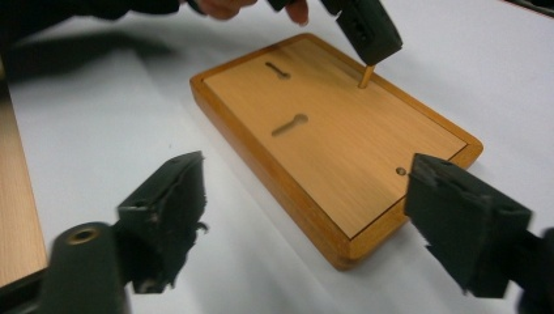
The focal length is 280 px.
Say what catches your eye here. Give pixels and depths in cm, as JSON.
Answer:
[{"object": "small peg", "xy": [365, 77], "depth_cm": 20.0}]

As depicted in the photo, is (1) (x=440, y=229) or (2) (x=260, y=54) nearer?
(1) (x=440, y=229)

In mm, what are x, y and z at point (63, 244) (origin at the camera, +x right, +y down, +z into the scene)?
(-46, 19, 61)

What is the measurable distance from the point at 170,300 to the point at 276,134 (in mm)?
107

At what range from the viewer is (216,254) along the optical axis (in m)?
0.153

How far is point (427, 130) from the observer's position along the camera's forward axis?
0.179m

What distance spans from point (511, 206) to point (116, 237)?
0.091 m

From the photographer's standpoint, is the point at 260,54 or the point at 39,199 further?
the point at 260,54

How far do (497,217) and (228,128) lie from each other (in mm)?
148

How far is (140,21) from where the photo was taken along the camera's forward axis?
1.025 feet

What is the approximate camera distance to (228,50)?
27.6 cm

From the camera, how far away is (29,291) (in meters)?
0.057

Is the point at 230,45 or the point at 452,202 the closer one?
the point at 452,202

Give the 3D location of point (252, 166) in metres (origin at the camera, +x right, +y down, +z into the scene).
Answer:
(-0.014, 0.006, 0.174)

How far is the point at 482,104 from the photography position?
0.228 meters

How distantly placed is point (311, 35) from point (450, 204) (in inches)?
8.33

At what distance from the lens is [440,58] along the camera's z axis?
0.879ft

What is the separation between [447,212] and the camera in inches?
3.00
